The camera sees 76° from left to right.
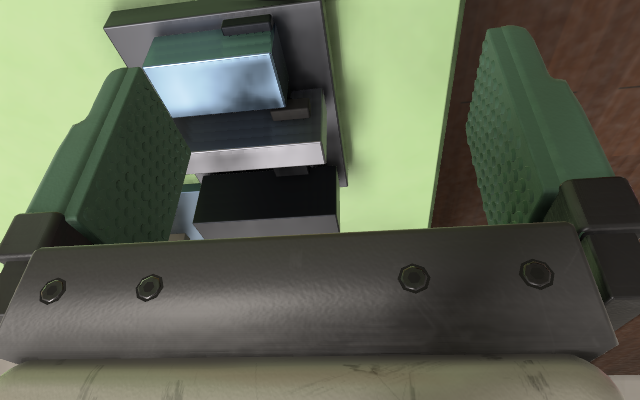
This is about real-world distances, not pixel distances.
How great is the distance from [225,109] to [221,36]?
0.058 m

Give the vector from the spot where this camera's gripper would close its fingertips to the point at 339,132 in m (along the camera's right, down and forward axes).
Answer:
(0.022, -0.039, 0.300)

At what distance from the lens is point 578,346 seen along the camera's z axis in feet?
0.179

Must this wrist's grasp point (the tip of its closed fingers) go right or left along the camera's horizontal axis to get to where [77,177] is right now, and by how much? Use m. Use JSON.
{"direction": "left", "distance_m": 0.054}

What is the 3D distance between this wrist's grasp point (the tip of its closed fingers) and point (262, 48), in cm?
20.2

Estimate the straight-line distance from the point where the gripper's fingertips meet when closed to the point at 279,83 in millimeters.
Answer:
211

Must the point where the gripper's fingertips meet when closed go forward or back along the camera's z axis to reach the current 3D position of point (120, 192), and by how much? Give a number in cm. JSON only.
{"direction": "back", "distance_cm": 2.2}

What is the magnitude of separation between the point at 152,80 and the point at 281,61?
0.340 feet

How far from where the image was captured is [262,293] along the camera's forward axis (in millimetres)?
65

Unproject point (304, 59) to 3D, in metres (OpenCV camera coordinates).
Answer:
(-0.013, -0.121, 0.355)

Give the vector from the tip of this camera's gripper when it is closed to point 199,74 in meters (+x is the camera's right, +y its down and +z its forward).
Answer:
(-0.092, -0.067, 0.193)

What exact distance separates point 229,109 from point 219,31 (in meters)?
0.061

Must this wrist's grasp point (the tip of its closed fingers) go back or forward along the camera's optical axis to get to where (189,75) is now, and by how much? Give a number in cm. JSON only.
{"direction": "forward", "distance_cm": 19.4}

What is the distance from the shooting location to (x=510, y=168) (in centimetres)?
9.4

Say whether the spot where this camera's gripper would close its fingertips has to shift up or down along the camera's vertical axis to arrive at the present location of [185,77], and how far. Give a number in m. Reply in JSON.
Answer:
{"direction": "up", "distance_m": 0.065}

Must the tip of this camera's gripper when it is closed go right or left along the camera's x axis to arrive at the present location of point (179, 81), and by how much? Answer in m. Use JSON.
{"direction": "left", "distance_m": 0.110}

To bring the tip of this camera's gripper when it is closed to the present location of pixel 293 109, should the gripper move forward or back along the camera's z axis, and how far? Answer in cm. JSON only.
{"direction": "forward", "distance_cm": 22.3}

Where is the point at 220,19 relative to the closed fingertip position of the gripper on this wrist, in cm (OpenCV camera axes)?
(-7.7, -11.2, 19.8)

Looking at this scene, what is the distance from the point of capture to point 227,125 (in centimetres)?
36.8

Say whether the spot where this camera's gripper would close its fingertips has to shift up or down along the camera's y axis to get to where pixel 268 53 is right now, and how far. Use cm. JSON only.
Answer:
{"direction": "up", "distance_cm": 7.7}
